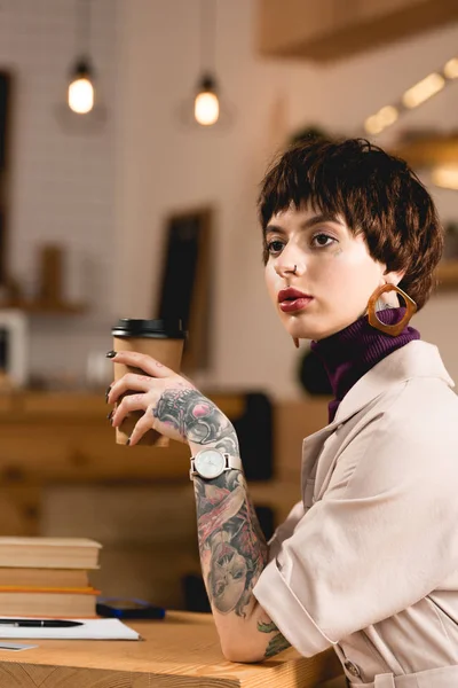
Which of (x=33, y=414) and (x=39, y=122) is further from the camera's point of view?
(x=39, y=122)

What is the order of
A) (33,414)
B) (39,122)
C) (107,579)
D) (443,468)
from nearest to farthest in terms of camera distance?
(443,468) → (107,579) → (33,414) → (39,122)

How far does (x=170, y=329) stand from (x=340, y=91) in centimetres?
417

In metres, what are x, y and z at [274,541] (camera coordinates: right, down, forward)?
(0.07, 0.29, 1.69)

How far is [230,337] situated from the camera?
6.35m

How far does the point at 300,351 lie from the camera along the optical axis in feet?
17.3

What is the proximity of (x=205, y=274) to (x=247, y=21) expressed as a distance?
4.54ft

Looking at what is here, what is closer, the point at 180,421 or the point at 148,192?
the point at 180,421

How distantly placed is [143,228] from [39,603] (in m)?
5.89

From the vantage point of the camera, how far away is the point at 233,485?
56.6 inches

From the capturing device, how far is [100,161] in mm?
7699

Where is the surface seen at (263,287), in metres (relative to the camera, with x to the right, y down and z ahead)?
(0.18, -0.29, 5.92)

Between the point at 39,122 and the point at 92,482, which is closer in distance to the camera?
the point at 92,482

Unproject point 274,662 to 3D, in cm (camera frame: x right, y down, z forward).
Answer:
(6, 39, 145)

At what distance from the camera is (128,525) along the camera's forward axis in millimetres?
3801

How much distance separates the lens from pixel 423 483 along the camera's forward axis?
134 centimetres

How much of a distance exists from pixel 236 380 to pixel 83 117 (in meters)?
2.02

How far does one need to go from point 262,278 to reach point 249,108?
973 mm

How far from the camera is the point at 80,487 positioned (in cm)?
382

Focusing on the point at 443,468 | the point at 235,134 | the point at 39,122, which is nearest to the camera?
the point at 443,468

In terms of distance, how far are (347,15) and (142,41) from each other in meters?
3.04

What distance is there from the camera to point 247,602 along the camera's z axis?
138 cm

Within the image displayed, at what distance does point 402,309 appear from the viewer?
4.93 ft
